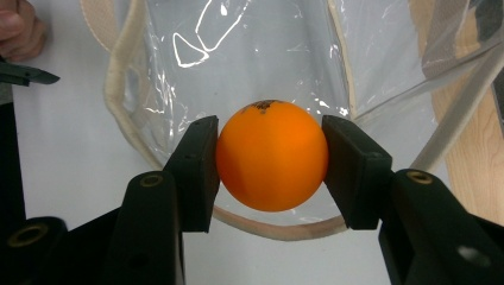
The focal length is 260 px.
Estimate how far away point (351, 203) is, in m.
0.081
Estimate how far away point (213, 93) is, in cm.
31.0
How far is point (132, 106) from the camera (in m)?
0.304
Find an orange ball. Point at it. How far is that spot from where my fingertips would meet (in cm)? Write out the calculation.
Where the fingertips would meet: at (272, 157), depth ≈ 11.2 cm
Orange ball: at (272, 156), depth ≈ 8.7 cm
Forward = object depth − fingertip depth = 8.7 − 11.2 = -2.5 cm
Right of the fingertips ≈ -0.2 cm
Down from the fingertips ≈ -0.2 cm
Straight-line distance = √(forward² + right² + down²) = √((-2.5)² + (-0.2)² + (-0.2)²) = 2.5 cm
